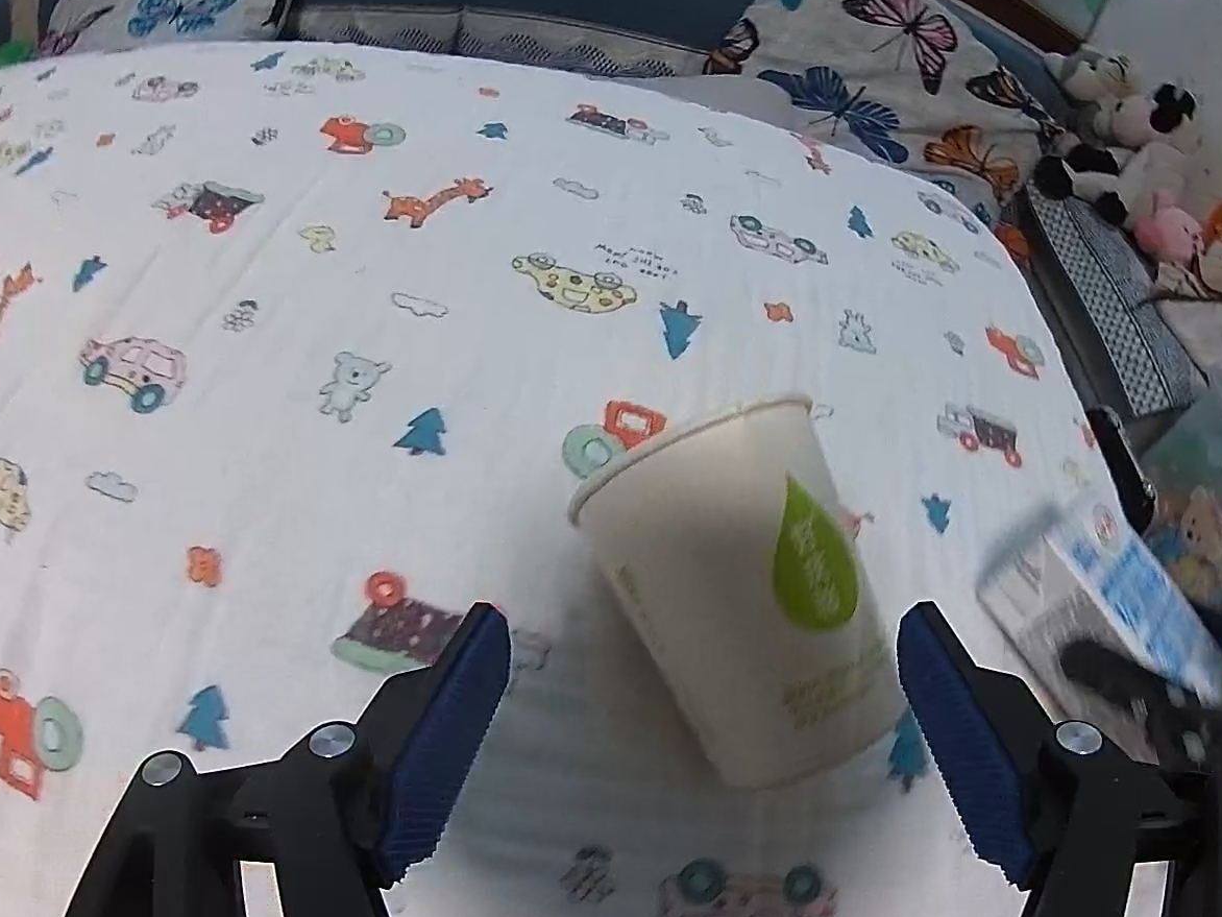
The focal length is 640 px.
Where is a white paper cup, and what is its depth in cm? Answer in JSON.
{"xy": [721, 544], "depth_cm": 13.6}
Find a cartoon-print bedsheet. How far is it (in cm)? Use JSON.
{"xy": [251, 360], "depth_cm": 18.0}
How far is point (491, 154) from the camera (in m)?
0.277
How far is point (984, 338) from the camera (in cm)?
33.7
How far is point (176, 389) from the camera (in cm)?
16.3
